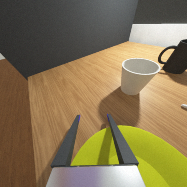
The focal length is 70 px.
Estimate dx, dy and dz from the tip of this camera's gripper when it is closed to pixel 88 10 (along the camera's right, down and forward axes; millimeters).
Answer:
(-26, -459, 171)

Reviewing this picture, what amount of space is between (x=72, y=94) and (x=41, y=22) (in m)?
0.319

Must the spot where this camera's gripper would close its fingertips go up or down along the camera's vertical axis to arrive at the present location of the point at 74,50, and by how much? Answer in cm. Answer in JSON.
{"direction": "up", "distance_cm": 30.3}

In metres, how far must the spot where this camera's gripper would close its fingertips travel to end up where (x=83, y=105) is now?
0.053

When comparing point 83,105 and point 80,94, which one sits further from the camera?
point 80,94

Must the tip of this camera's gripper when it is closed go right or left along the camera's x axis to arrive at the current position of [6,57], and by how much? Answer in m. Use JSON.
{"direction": "left", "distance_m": 0.348}

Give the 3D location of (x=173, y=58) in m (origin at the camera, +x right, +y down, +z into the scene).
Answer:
(0.292, -0.128, 0.253)

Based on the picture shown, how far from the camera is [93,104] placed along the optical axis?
210mm

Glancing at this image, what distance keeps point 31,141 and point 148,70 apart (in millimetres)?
1117

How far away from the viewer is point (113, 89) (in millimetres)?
247

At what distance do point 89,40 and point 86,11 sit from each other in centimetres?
11.6

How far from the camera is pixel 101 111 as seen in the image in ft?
0.637

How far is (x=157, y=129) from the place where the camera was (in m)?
0.154

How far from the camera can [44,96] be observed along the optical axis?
25.0cm

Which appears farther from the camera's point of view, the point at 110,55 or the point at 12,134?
the point at 12,134

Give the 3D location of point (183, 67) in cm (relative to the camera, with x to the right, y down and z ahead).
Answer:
(32.2, -9.3, 25.0)

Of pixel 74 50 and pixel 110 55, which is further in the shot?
pixel 110 55

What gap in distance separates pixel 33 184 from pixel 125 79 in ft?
3.215

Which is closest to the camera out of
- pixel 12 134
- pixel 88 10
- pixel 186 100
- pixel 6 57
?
pixel 186 100

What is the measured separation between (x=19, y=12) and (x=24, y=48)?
111mm

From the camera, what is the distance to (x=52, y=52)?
0.352 m

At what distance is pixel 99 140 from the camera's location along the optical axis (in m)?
0.135

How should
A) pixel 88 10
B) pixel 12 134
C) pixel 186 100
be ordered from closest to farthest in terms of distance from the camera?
pixel 186 100 → pixel 88 10 → pixel 12 134

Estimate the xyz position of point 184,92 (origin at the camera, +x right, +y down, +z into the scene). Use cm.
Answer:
(27.8, -0.4, 21.2)

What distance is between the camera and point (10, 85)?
4.793ft

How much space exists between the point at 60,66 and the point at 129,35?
2.031 ft

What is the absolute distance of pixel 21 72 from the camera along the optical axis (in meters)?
0.330
